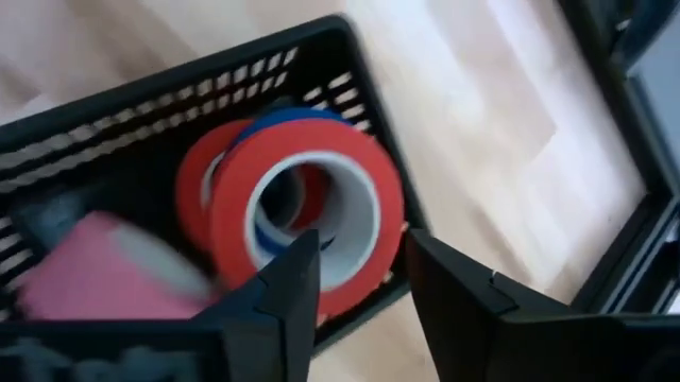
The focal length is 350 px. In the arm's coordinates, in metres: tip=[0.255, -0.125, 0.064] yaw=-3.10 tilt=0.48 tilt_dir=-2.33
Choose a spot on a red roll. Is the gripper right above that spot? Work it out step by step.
Red roll: at (308, 212)
Spot straight below the gripper: (340, 235)
Gap right in the image ≈ -0.008 m
Gap up in the image ≈ 0.008 m
Image right, in the arm's axes = (cos(yaw), sin(yaw)) = (cos(-3.10), sin(-3.10)) = (-0.999, -0.042)
Image up, in the arm's axes = (-sin(yaw), cos(yaw)) = (0.042, -0.999)
Move = gap right × image right + gap up × image up = -0.008 × (-0.999, -0.042) + 0.008 × (0.042, -0.999) = (0.008, -0.008) m
Target = tip + move = (0.255, -0.125) + (0.008, -0.008) = (0.263, -0.133) m
Distance to move = √(0.008² + (-0.008)²) = 0.011 m
Lined up (within 0.02 m)? 0.011 < 0.02, so yes
